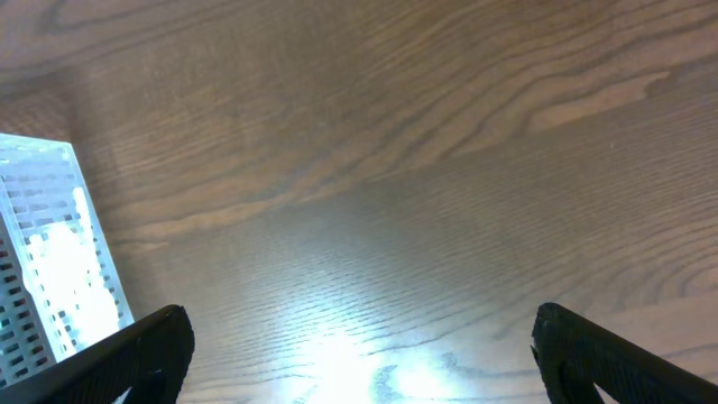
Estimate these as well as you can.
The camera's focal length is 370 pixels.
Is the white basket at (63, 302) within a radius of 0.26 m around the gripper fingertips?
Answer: no
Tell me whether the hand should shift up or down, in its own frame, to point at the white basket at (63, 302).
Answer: down
